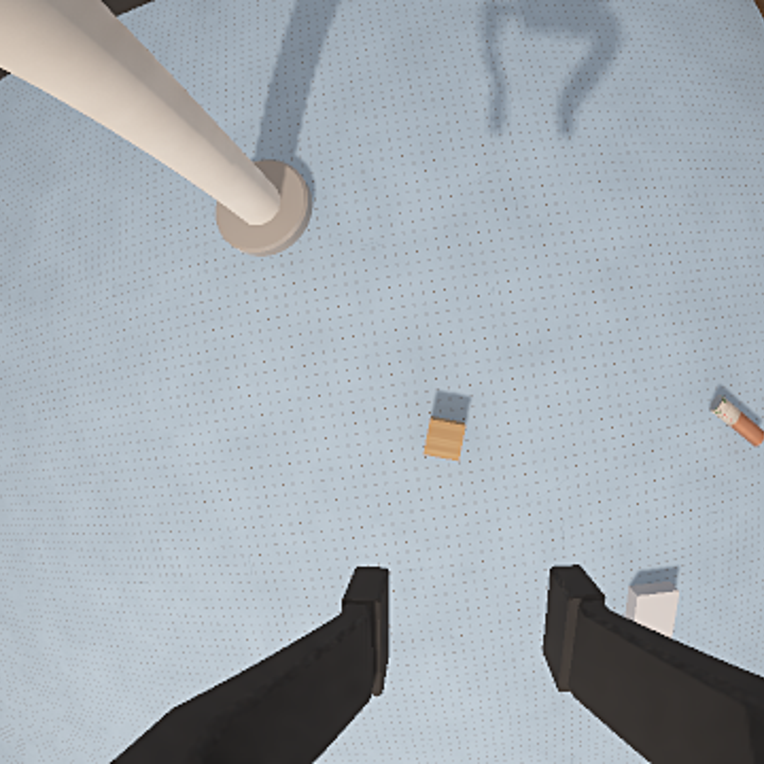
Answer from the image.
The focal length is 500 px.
The sideways correction needed to align the end effector with the block at x=652, y=605 is twenty centimetres to the right.
With respect to the fingers, pixel x=493, y=400 is located on the right.
Looking down the gripper's axis, the fingertips are behind the block at x=652, y=605 by twenty-nine centimetres.
The along-axis distance from the fingertips to the block at x=444, y=438 works out to twenty-eight centimetres.
